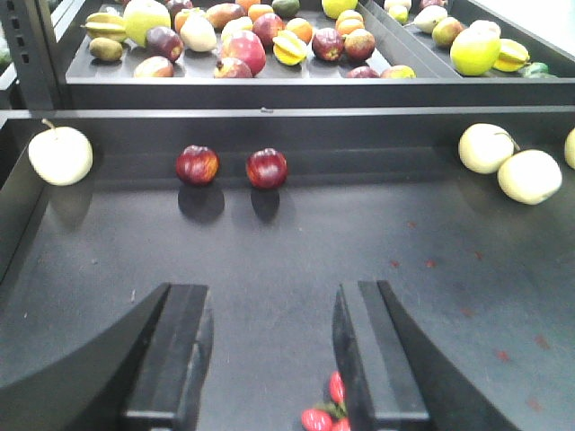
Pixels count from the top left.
> The spot at pixel (75, 171) — depth? Tell me briefly.
That's 64.6 centimetres.
> I want to know how far the spot at pixel (490, 45) is from the camera. Tell me briefly.
Roughly 104.7 centimetres.
> Say the depth of the spot at pixel (300, 140). Tell me briefly.
Depth: 77.5 centimetres.
> Tell me the distance between the camera and the spot at pixel (122, 19). Tell me briefly.
The depth is 105.6 centimetres.
> Hey, which is nearer the camera, the spot at pixel (246, 330) or the spot at pixel (286, 162)? Tell me briefly.
The closer one is the spot at pixel (246, 330).
